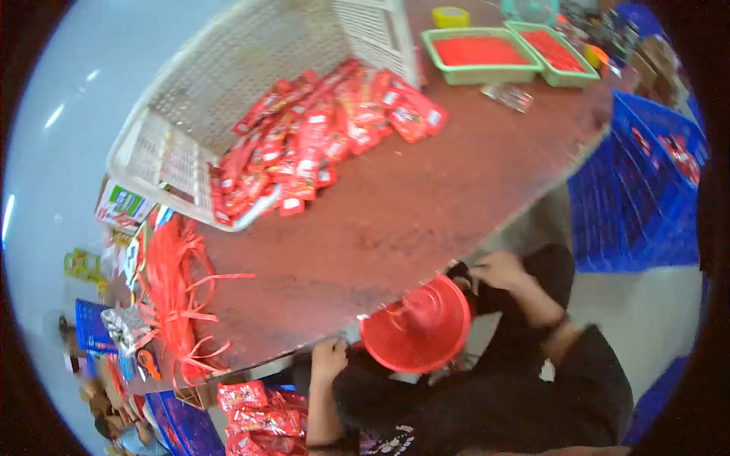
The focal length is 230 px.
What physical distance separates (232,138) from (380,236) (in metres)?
0.61

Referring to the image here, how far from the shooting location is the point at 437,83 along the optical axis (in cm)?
54.9

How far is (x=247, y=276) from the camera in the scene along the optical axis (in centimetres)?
50.8

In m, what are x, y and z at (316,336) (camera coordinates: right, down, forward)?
(-0.090, 0.249, 0.442)

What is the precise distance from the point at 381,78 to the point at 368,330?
620 mm

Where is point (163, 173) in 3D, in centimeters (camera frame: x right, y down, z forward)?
(-45.8, -10.7, 39.6)

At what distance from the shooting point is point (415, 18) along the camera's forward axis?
2.054ft

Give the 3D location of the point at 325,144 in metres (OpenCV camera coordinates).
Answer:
(-0.079, -0.174, 0.521)

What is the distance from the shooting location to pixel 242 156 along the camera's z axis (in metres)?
0.58

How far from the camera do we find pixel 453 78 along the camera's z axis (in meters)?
0.51

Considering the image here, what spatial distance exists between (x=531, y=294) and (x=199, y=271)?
85.7cm

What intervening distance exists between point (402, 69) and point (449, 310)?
560mm

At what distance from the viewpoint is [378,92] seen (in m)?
0.51

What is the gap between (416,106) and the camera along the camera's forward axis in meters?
0.49

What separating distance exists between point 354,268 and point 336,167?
24.4 centimetres

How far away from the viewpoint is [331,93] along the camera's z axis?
1.839 feet

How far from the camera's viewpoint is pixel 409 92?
49.5 cm
